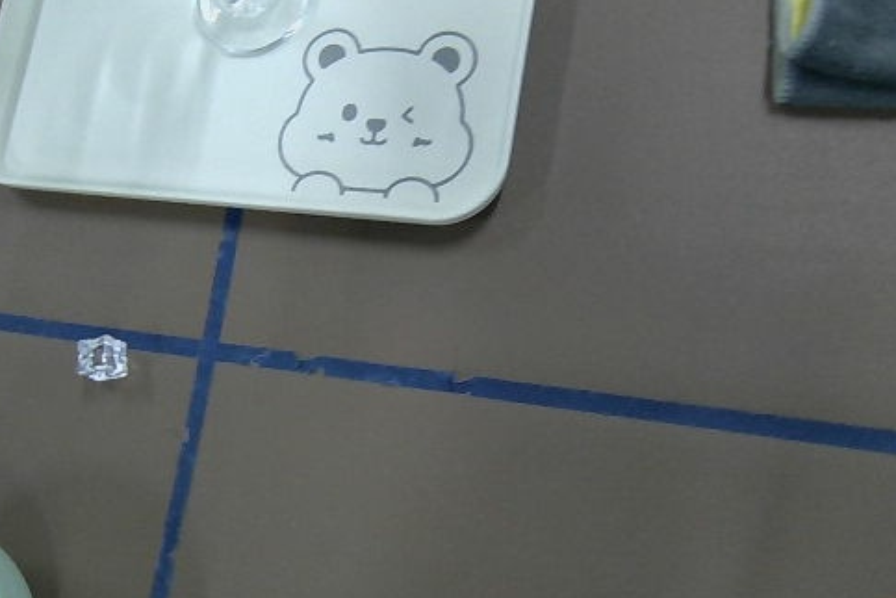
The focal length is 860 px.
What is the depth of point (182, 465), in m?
0.431
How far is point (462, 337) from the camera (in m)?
0.408
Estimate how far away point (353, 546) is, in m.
0.403
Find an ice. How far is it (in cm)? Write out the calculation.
Pixel: (101, 353)
Edge pixels: (102, 335), (102, 381)
Span in pixels = 381 − 335 = 46 px
True span ≈ 2.4 cm
Distance = focal length × true span / span in pixels = 860 × 2.4 / 46 = 44.9 cm
